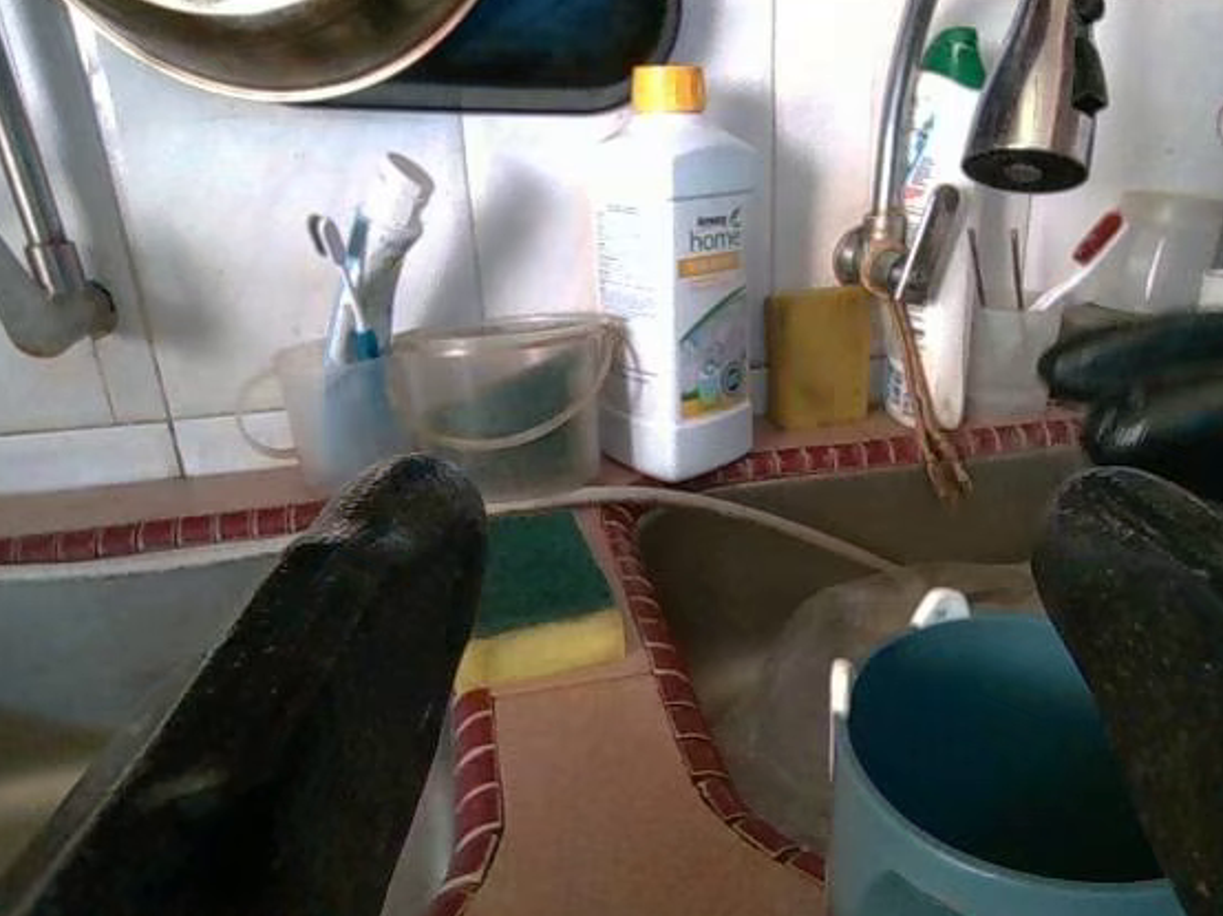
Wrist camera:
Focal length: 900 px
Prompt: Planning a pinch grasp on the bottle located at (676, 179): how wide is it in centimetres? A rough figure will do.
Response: 8 cm

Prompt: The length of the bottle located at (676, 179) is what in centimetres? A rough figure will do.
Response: 22 cm

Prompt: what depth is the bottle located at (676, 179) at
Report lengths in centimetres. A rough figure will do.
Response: 45 cm

